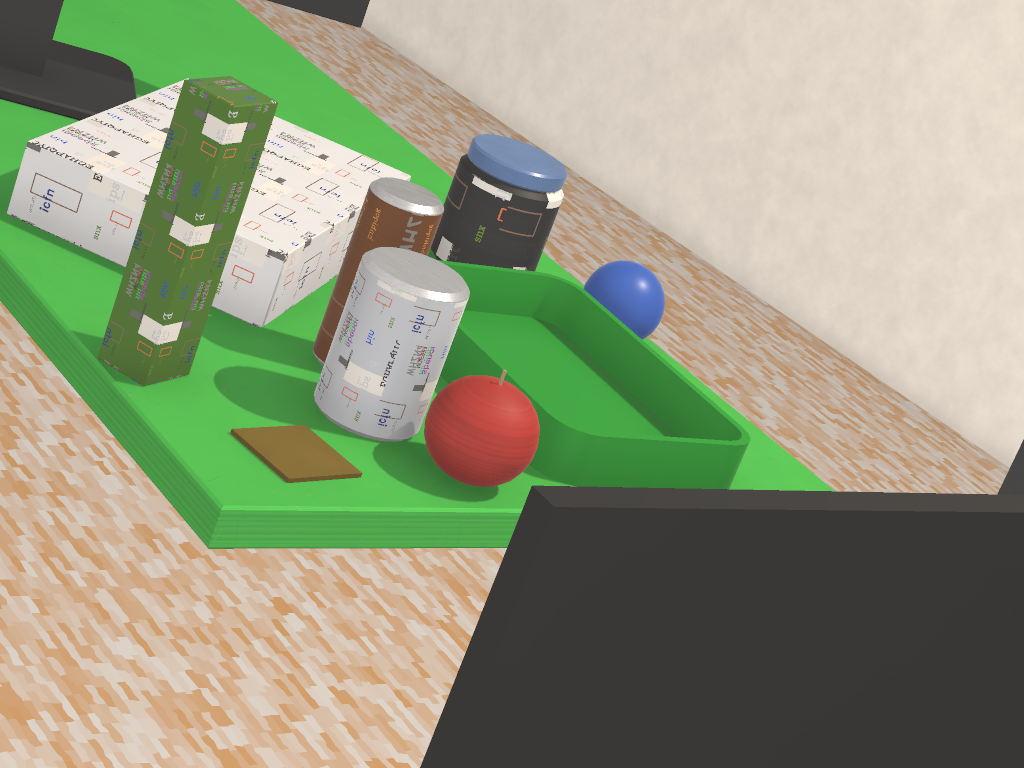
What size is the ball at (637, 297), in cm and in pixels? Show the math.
Physical size ≈ 6.3 cm
Edges: (601, 266), (661, 318)
Apparent size = √((661 - 601)² + (318 - 266)²) = 79 px
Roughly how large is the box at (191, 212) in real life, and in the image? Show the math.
Physical size ≈ 20.1 cm
Edges: (137, 382), (235, 79)
Apparent size = √((235 - 137)² + (382 - 79)²) = 318 px
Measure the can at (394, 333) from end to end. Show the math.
Physical size ≈ 12.6 cm
Edges: (357, 434), (423, 255)
Apparent size = √((423 - 357)² + (434 - 255)²) = 191 px
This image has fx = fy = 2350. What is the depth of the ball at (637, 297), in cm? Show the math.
Distance from the camera = focal length × physical size / apparent size = 2350 × 6.3 / 79 = 187.4 cm
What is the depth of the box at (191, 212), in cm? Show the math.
Distance from the camera = focal length × physical size / apparent size = 2350 × 20.1 / 318 = 148.5 cm
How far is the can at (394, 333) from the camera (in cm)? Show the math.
Distance from the camera = focal length × physical size / apparent size = 2350 × 12.6 / 191 = 155.0 cm
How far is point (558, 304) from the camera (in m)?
1.84
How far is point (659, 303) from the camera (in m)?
1.84
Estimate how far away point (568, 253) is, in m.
4.84
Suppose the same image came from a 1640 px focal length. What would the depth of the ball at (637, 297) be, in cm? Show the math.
Distance from the camera = focal length × physical size / apparent size = 1640 × 6.3 / 79 = 130.8 cm
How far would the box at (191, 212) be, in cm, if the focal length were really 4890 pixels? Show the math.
Distance from the camera = focal length × physical size / apparent size = 4890 × 20.1 / 318 = 309.1 cm
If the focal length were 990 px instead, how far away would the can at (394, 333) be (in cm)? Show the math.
Distance from the camera = focal length × physical size / apparent size = 990 × 12.6 / 191 = 65.3 cm
